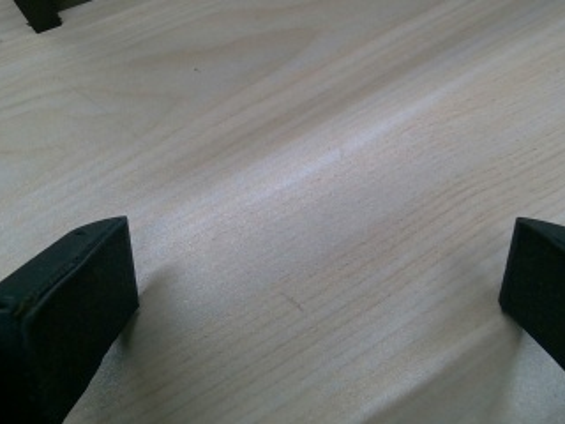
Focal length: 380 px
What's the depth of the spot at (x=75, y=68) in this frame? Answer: 183mm
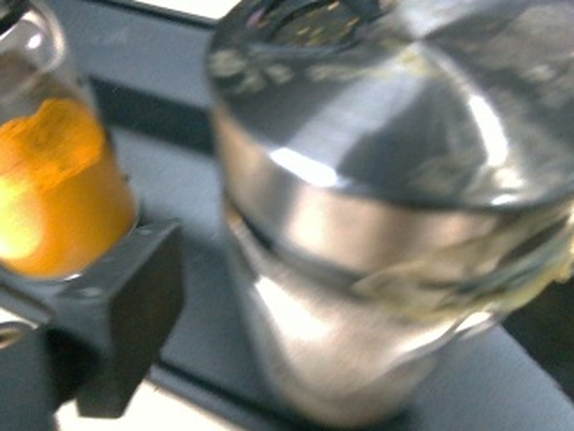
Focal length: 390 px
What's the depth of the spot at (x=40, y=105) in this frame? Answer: 99mm
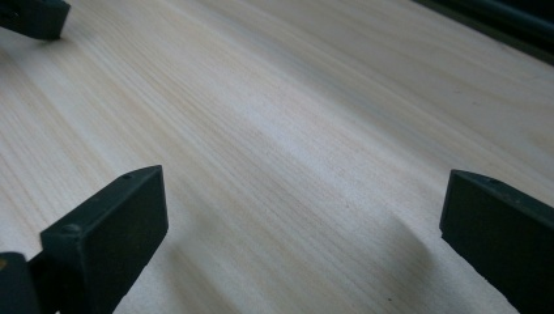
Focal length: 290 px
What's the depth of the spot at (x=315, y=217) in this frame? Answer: 136mm
